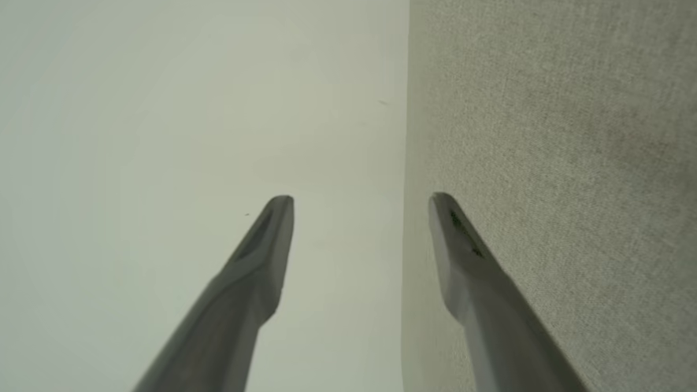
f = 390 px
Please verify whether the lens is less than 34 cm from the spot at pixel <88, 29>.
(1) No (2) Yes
(1) No
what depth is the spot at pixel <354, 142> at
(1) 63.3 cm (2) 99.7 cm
(1) 63.3 cm
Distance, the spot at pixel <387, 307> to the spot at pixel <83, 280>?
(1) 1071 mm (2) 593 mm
(2) 593 mm
